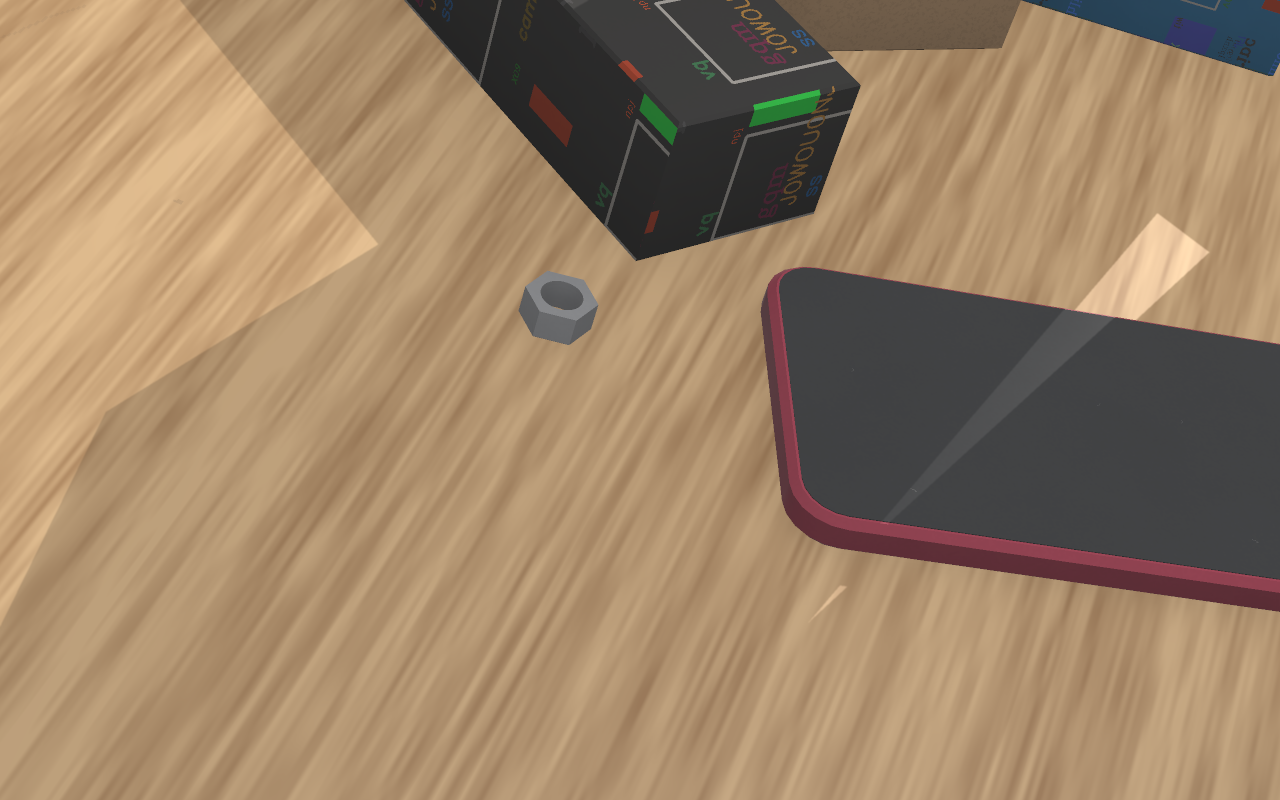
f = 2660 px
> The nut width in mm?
14 mm.
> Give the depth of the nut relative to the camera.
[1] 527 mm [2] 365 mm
1
